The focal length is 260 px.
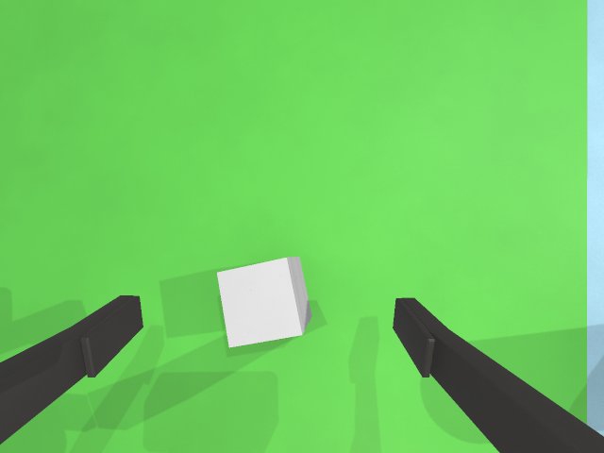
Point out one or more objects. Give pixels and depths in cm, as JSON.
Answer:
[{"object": "cube", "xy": [264, 301], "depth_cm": 11.4}]

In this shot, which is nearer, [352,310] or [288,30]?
[352,310]

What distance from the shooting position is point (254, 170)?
156 mm

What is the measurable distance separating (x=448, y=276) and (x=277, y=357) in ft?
0.328

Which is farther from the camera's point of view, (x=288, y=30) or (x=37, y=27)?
(x=37, y=27)

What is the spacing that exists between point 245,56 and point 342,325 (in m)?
0.172

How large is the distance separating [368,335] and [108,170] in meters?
0.192

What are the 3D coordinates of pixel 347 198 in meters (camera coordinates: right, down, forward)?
(0.025, -0.015, 0.146)

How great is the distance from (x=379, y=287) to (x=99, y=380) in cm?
17.6

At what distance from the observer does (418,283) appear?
135 mm

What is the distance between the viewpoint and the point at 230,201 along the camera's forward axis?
0.157m

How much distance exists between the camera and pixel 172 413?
149 millimetres

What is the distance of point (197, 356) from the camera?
0.493 feet

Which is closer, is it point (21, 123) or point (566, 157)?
point (566, 157)

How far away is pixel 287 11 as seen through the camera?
0.164 metres

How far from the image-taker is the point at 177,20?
0.176m

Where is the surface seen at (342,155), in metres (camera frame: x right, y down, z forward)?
(0.023, -0.041, 0.149)

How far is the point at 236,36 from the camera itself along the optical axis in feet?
0.550
